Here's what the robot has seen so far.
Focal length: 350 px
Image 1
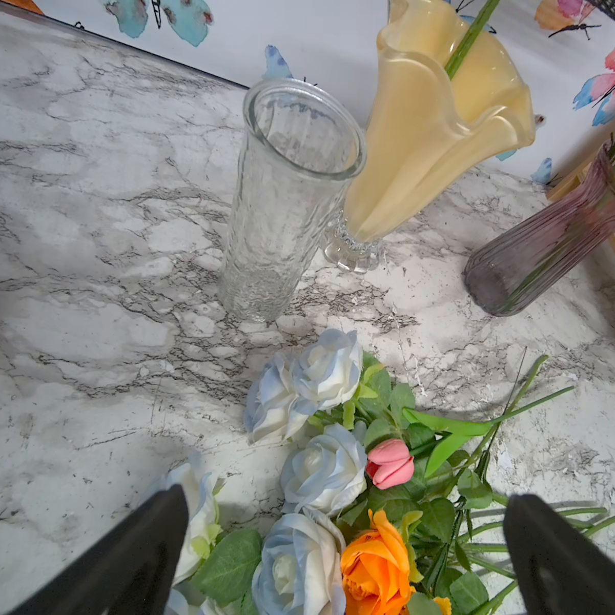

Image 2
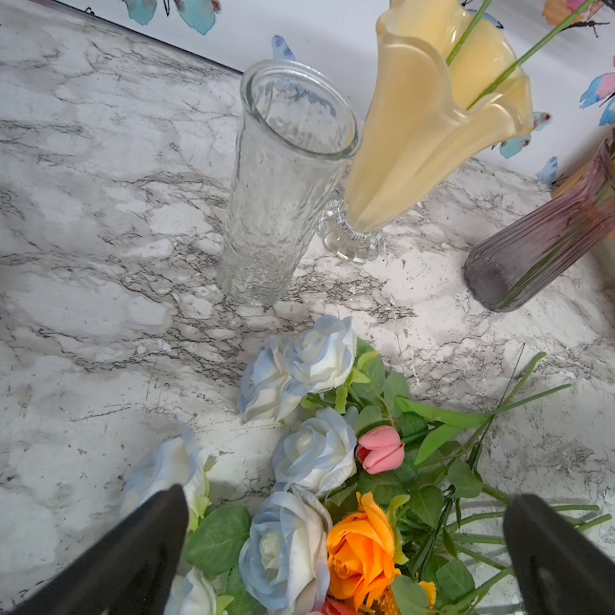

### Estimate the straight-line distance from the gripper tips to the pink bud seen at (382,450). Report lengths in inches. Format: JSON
{"answer_in": 7.6}

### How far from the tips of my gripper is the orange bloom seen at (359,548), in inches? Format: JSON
{"answer_in": 6.5}

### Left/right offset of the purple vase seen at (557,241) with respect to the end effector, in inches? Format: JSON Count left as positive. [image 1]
{"left_in": -9.2}

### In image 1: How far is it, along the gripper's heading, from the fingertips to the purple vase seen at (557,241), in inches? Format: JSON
{"answer_in": 12.2}

